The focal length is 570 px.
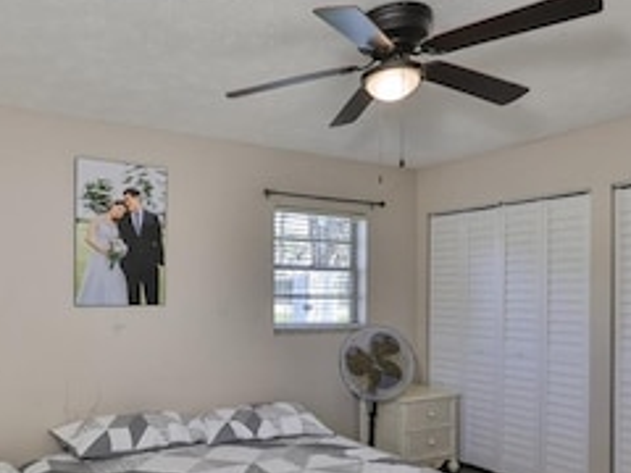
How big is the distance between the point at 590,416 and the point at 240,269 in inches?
91.3

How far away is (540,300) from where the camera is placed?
415 cm

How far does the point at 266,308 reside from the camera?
384cm

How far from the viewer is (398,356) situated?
3.65 meters

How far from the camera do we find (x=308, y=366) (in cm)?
403

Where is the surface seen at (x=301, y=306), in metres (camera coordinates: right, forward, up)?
(-0.17, 4.05, -0.52)

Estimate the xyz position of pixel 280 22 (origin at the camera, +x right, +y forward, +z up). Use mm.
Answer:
(-182, 2248, 788)

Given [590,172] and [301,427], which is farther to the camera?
[590,172]

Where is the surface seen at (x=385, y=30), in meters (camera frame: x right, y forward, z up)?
(0.19, 2.15, 0.69)

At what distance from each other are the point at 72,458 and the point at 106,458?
0.18 metres

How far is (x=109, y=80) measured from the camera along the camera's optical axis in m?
2.64

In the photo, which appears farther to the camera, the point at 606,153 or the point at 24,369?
the point at 606,153

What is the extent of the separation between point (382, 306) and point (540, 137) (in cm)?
151

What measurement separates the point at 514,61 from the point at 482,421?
8.61 feet

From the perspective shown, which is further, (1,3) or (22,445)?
(22,445)

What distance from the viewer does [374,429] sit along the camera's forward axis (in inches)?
157

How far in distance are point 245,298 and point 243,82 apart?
4.87 ft

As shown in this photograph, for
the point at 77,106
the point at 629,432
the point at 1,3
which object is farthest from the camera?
the point at 629,432

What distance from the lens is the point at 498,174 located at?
442 cm

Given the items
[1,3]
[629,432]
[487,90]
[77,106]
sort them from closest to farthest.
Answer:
[1,3] → [487,90] → [77,106] → [629,432]

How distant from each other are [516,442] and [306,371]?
149cm

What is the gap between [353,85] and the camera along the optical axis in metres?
2.99

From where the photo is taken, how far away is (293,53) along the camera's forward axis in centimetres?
254
